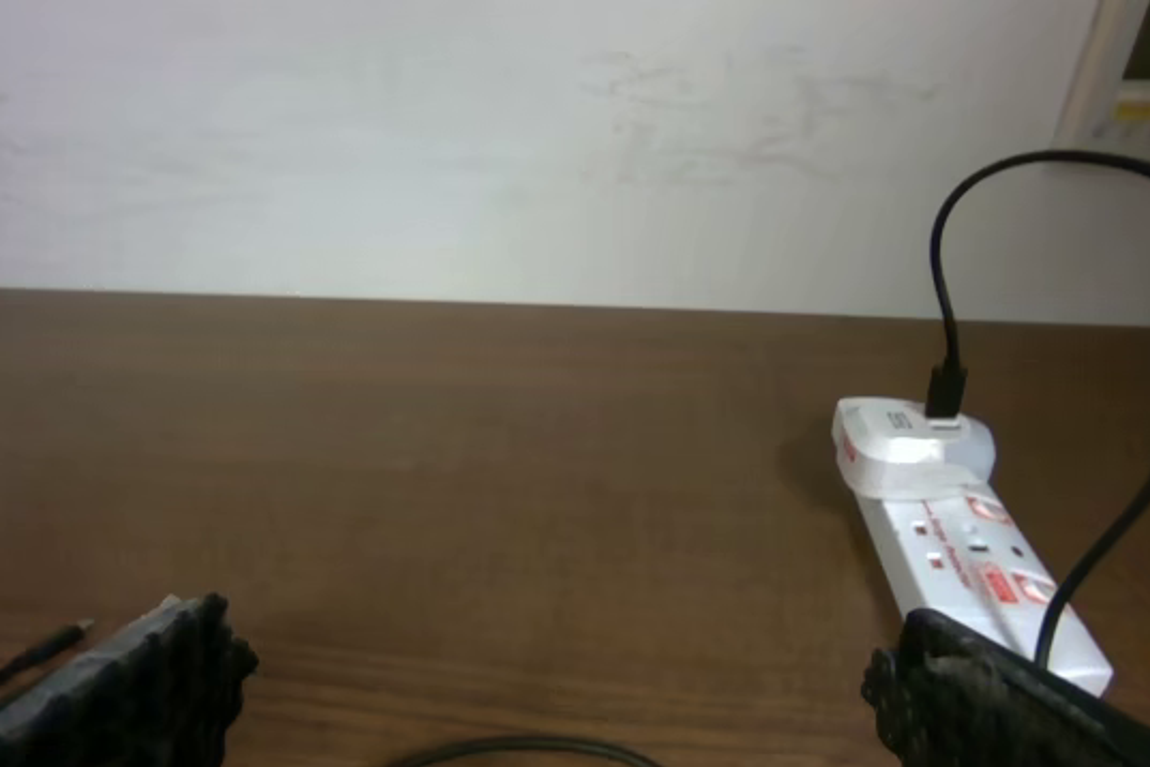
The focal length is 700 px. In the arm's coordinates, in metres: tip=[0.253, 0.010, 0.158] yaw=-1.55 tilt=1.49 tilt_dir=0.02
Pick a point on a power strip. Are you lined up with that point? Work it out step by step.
Power strip: pixel (966, 570)
Spot straight below the gripper: below the image
Gap right in the image: about 0.175 m
Gap up in the image: about 0.164 m
Image right, in the arm's axes = (cos(yaw), sin(yaw)) = (cos(-1.55), sin(-1.55)) = (0.021, -1.000)
Image up, in the arm's axes = (-sin(yaw), cos(yaw)) = (1.000, 0.021)
Move = gap right * image right + gap up * image up = 0.175 * (0.021, -1.000) + 0.164 * (1.000, 0.021) = (0.168, -0.172) m
Target = tip + move = (0.253, 0.010) + (0.168, -0.172) = (0.421, -0.162) m
Length of the move = sqrt(0.168^2 + (-0.172)^2) = 0.240 m
Lined up (within 0.02 m)? 0.240 >= 0.02, so no
